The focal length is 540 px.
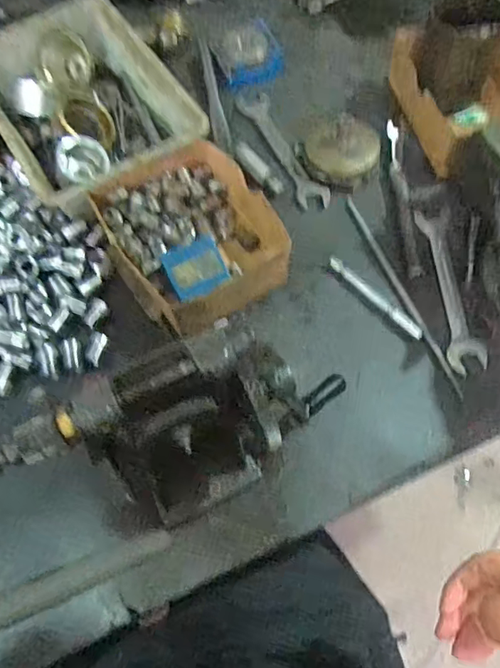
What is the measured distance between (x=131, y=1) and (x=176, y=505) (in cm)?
65.0

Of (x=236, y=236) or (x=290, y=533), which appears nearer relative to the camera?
(x=290, y=533)

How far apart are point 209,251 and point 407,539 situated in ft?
2.34

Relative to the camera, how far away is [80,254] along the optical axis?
0.51m

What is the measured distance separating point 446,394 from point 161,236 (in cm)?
29.4

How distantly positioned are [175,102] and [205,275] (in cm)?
19.9

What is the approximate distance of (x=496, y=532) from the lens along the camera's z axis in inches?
38.03

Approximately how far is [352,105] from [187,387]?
46.0cm

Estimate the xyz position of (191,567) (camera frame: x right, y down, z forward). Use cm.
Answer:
(-4.4, 17.4, 40.0)

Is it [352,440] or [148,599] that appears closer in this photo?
[148,599]

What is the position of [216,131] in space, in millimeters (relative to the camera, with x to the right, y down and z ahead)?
(-37, -222, 590)

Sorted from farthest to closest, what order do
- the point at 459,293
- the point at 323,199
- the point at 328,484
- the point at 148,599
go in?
the point at 323,199 > the point at 459,293 > the point at 328,484 > the point at 148,599

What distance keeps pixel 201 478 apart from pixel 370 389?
161 mm

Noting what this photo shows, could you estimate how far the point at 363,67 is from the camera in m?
0.64

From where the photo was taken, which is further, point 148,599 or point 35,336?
point 35,336

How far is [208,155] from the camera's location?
1.724 feet

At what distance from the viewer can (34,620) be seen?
0.39m

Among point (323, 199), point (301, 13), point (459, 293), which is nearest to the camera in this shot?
point (459, 293)

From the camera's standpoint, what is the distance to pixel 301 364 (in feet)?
1.54

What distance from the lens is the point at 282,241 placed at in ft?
1.54

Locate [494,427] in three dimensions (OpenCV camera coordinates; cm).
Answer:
(21.1, 8.1, 46.3)

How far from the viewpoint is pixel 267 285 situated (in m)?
0.48

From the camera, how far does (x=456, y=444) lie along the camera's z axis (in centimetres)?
45.1
